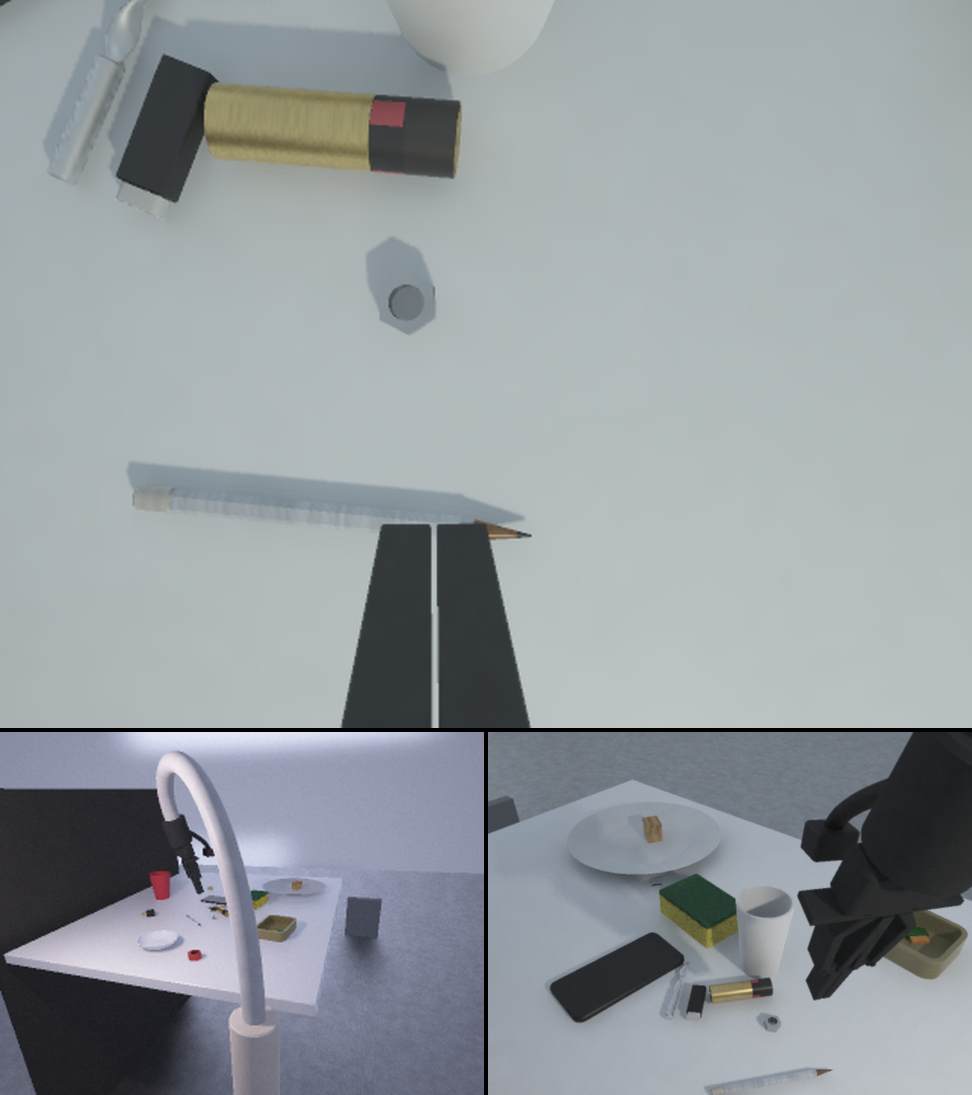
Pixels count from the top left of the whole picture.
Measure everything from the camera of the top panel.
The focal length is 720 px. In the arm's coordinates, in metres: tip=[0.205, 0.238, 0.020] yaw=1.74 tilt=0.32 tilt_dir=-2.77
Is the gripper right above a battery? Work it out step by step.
Battery: pixel (334, 129)
Where the gripper would land: (454, 468)
Gap right in the image ≈ -0.032 m
Gap up in the image ≈ 0.096 m
Image right, in the arm's axes = (cos(yaw), sin(yaw)) = (cos(1.74), sin(1.74)) = (-0.168, 0.986)
Image up, in the arm's axes = (-sin(yaw), cos(yaw)) = (-0.986, -0.168)
Move = gap right · image right + gap up · image up = -0.032 · (-0.168, 0.986) + 0.096 · (-0.986, -0.168) = (-0.089, -0.048) m
Target = tip + move = (0.205, 0.238) + (-0.089, -0.048) = (0.116, 0.190) m
Length of the move = √((-0.089)² + (-0.048)²) = 0.101 m
Lined up (within 0.02 m)? 0.101 ≥ 0.02, so no
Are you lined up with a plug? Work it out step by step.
Plug: pixel (165, 137)
Where the gripper would land: (454, 468)
Gap right in the image ≈ -0.084 m
Gap up in the image ≈ 0.098 m
Image right, in the arm's axes = (cos(yaw), sin(yaw)) = (cos(1.74), sin(1.74)) = (-0.168, 0.986)
Image up, in the arm's axes = (-sin(yaw), cos(yaw)) = (-0.986, -0.168)
Move = gap right · image right + gap up · image up = -0.084 · (-0.168, 0.986) + 0.098 · (-0.986, -0.168) = (-0.083, -0.099) m
Target = tip + move = (0.205, 0.238) + (-0.083, -0.099) = (0.122, 0.139) m
Length of the move = √((-0.083)² + (-0.099)²) = 0.129 m
Lined up (within 0.02 m)? 0.129 ≥ 0.02, so no
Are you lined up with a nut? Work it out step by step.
Nut: pixel (389, 293)
Where the gripper would land: (454, 468)
Gap right in the image ≈ -0.019 m
Gap up in the image ≈ 0.052 m
Image right, in the arm's axes = (cos(yaw), sin(yaw)) = (cos(1.74), sin(1.74)) = (-0.168, 0.986)
Image up, in the arm's axes = (-sin(yaw), cos(yaw)) = (-0.986, -0.168)
Move = gap right · image right + gap up · image up = -0.019 · (-0.168, 0.986) + 0.052 · (-0.986, -0.168) = (-0.048, -0.027) m
Target = tip + move = (0.205, 0.238) + (-0.048, -0.027) = (0.157, 0.211) m
Length of the move = √((-0.048)² + (-0.027)²) = 0.055 m
Lined up (within 0.02 m)? 0.055 ≥ 0.02, so no
